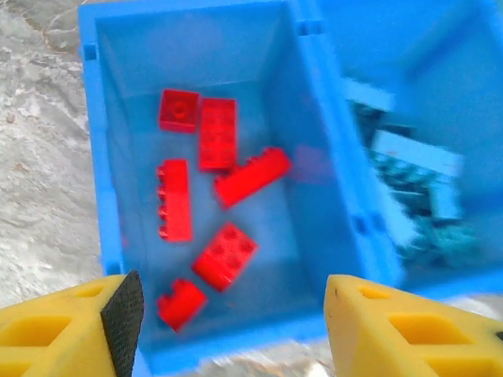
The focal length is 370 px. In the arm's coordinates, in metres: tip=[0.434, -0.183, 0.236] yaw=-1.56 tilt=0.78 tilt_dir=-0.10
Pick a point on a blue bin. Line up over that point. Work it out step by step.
Blue bin: pixel (202, 10)
Where the gripper would land: (202, 287)
Offset right in the picture: about -0.007 m
Offset up in the picture: about 0.179 m
Picture right, in the arm's axes = (cos(yaw), sin(yaw)) = (cos(-1.56), sin(-1.56)) = (0.011, -1.000)
Picture up, in the arm's axes = (-sin(yaw), cos(yaw)) = (1.000, 0.011)
Move = offset right * picture right + offset up * picture up = -0.007 * (0.011, -1.000) + 0.179 * (1.000, 0.011) = (0.179, 0.009) m
Goal = tip + move = (0.434, -0.183) + (0.179, 0.009) = (0.613, -0.174) m
Length of the move = sqrt(0.179^2 + 0.009^2) = 0.179 m
Lined up already (within 0.02 m)? 0.179 >= 0.02, so no
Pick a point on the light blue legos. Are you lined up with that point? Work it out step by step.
Light blue legos: pixel (414, 160)
Where the gripper would land: (202, 287)
Offset right in the picture: about 0.160 m
Offset up in the picture: about 0.093 m
Picture right, in the arm's axes = (cos(yaw), sin(yaw)) = (cos(-1.56), sin(-1.56)) = (0.011, -1.000)
Picture up, in the arm's axes = (-sin(yaw), cos(yaw)) = (1.000, 0.011)
Move = offset right * picture right + offset up * picture up = 0.160 * (0.011, -1.000) + 0.093 * (1.000, 0.011) = (0.095, -0.159) m
Goal = tip + move = (0.434, -0.183) + (0.095, -0.159) = (0.529, -0.342) m
Length of the move = sqrt(0.095^2 + (-0.159)^2) = 0.185 m
Lined up (within 0.02 m)? 0.185 >= 0.02, so no
